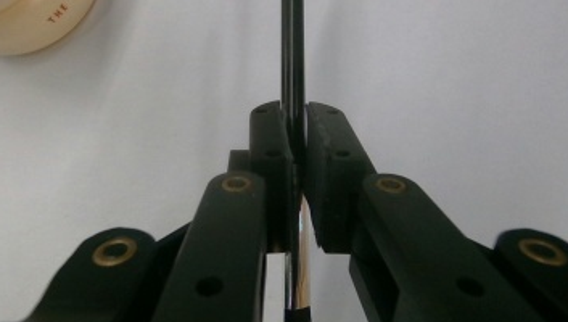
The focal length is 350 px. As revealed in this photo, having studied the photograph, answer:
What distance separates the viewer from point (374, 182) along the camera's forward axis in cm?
8.2

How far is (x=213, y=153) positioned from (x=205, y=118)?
0.020m

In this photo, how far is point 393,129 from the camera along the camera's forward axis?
0.561 ft

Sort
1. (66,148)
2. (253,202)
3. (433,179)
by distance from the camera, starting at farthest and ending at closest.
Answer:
(66,148)
(433,179)
(253,202)

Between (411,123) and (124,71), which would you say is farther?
(124,71)

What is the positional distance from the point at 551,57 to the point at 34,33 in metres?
0.257

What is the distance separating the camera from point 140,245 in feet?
0.211

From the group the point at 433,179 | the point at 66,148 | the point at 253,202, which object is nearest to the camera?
the point at 253,202

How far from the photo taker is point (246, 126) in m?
0.179

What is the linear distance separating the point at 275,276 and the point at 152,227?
0.067 m

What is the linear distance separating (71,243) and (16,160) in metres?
0.060

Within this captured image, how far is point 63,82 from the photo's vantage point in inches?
7.67

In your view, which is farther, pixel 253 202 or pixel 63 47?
pixel 63 47

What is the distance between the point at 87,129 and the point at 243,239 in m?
0.163

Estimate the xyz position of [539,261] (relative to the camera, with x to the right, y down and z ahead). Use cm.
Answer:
(4.5, 1.8, 6.2)

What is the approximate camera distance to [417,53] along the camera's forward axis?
0.579 feet

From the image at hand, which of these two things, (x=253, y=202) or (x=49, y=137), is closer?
(x=253, y=202)

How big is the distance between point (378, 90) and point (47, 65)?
0.187 metres

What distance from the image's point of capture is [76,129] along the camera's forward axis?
0.189 m

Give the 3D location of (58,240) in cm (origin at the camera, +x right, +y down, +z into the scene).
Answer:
(-11.9, 4.2, 17.9)

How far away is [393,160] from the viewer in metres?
0.168

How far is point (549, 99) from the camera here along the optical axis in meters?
0.167

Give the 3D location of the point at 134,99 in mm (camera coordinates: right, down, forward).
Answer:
(-82, -34, 188)
